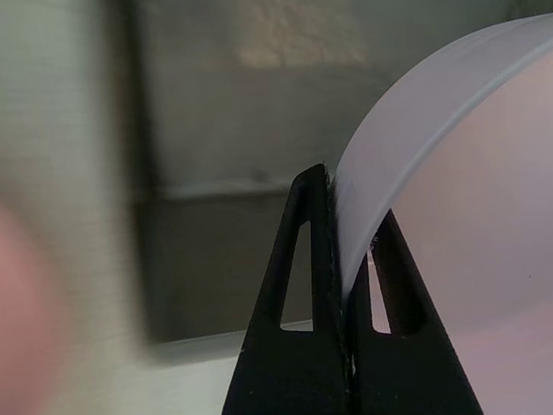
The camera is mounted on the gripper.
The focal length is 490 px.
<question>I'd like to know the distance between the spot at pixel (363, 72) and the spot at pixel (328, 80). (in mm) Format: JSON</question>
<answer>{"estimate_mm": 36}</answer>
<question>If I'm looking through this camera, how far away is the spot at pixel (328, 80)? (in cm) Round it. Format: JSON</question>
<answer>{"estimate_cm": 47}</answer>
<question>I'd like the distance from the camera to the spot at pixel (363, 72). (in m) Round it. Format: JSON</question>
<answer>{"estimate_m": 0.48}</answer>
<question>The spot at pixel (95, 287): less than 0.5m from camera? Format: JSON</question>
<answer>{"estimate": true}</answer>
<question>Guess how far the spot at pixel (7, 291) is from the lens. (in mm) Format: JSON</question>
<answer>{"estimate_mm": 229}</answer>
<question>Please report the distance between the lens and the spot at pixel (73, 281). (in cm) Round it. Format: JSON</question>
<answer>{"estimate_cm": 25}</answer>
